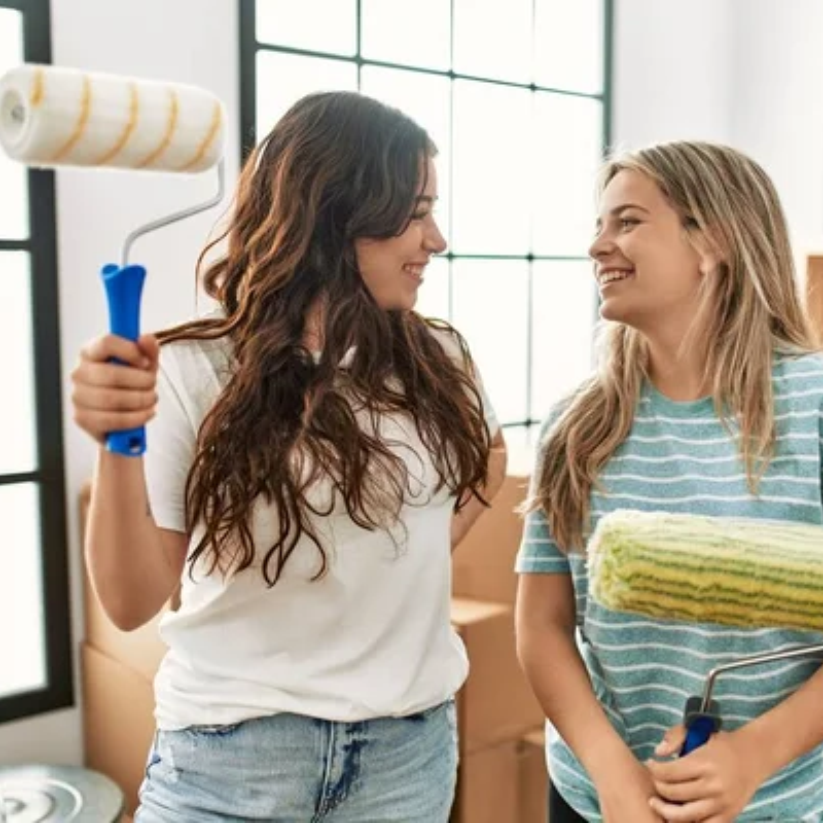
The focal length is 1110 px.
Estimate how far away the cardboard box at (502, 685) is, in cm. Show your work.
Opposite edges: (463, 598), (478, 749)
Physical size ~ 28.9 cm
Size in pixels = sqrt((478 - 463)**2 + (749 - 598)**2) = 152 px
Depth = focal length * physical size / size in pixels = 1110 * 28.9 / 152 = 211.0 cm
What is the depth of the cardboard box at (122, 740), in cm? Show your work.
Opposite edges: (119, 661), (125, 813)
Physical size ~ 31.0 cm
Size in pixels = sqrt((125 - 119)**2 + (813 - 661)**2) = 152 px
Depth = focal length * physical size / size in pixels = 1110 * 31.0 / 152 = 226.4 cm
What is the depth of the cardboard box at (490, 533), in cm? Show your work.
Opposite edges: (496, 475), (480, 601)
Physical size ~ 25.2 cm
Size in pixels = sqrt((496 - 480)**2 + (601 - 475)**2) = 127 px
Depth = focal length * physical size / size in pixels = 1110 * 25.2 / 127 = 220.3 cm
